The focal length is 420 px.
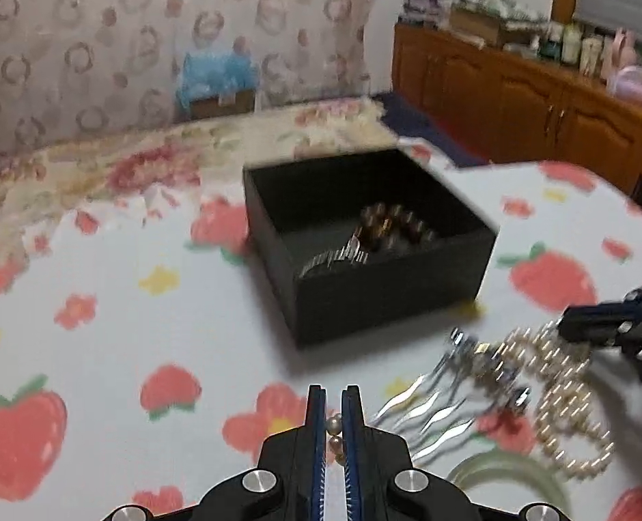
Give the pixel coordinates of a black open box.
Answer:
(369, 247)

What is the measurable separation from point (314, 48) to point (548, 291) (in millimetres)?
2029

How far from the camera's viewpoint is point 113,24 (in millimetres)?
1536

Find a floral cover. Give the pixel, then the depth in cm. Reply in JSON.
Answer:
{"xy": [173, 164], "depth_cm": 108.8}

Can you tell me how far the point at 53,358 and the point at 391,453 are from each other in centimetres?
23.6

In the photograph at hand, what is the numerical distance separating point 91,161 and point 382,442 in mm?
1303

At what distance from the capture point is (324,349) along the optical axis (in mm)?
240

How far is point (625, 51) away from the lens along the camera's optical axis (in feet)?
3.718

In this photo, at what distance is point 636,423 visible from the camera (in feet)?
0.618

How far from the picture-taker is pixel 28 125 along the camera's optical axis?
1600mm

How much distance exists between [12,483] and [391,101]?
60.93 inches

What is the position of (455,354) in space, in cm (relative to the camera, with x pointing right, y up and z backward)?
(8.0, -5.5, -23.6)

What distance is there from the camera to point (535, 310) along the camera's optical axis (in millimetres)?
265

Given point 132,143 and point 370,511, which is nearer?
point 370,511

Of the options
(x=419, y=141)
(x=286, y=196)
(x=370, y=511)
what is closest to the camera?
(x=370, y=511)

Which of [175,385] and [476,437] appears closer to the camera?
[476,437]

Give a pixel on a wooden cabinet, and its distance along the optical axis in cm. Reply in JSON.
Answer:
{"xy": [540, 103], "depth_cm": 136.4}

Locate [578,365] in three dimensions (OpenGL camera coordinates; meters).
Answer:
(0.163, -0.064, -0.224)

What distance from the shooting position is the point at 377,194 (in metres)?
0.338

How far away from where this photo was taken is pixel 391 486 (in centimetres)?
7.4
